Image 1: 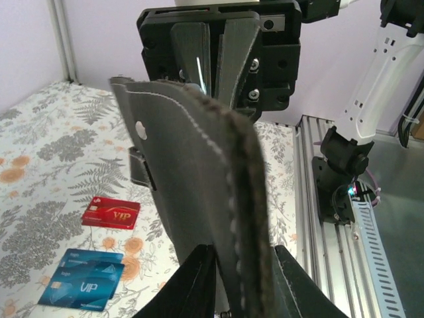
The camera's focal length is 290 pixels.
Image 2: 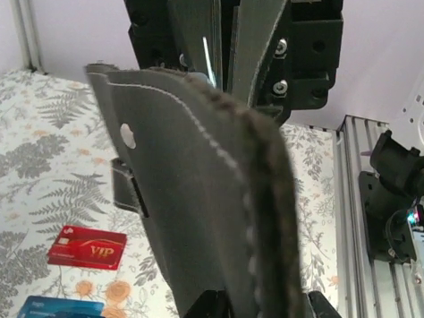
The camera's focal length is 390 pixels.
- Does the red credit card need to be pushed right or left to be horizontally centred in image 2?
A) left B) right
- B
